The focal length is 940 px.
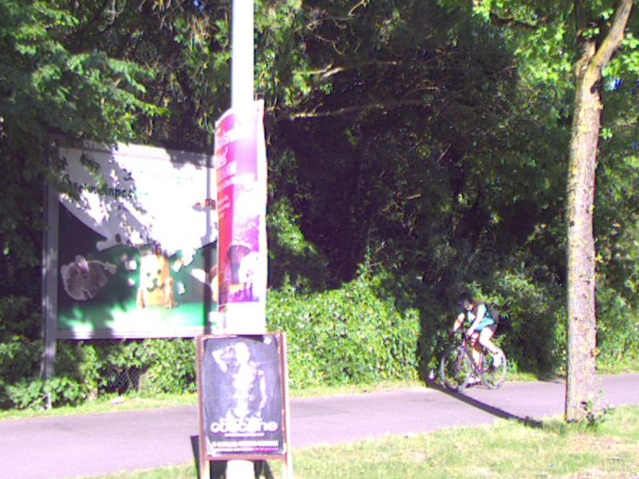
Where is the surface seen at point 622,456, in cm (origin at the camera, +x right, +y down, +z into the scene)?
(279, 195, 891)

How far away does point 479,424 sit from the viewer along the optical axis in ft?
35.7

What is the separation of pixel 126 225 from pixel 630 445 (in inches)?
307

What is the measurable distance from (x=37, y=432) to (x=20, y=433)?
17cm

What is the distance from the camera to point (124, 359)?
14017mm

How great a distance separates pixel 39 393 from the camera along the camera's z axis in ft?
40.7

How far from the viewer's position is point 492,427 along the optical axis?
34.7 ft

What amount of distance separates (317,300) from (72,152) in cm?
522

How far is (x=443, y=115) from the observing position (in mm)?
19243

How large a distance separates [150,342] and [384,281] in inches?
180

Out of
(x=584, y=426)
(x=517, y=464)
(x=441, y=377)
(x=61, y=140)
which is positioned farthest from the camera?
(x=441, y=377)

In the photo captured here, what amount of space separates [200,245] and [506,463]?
25.5 feet

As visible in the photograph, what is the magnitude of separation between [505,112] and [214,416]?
40.2ft

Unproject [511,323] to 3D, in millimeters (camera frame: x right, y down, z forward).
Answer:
(3855, 1658, 19471)

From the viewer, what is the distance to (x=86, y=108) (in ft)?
39.9

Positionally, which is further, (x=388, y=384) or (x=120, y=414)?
(x=388, y=384)

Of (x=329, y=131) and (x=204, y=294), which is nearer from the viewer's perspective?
(x=204, y=294)

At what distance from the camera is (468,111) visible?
18558mm

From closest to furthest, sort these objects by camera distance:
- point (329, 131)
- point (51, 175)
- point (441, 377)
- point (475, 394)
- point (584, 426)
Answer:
1. point (584, 426)
2. point (51, 175)
3. point (475, 394)
4. point (441, 377)
5. point (329, 131)

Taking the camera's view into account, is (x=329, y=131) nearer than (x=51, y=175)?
No

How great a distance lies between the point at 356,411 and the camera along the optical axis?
1182cm

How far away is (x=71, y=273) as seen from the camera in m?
13.3

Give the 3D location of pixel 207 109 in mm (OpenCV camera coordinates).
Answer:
(-1673, -1836, 13872)
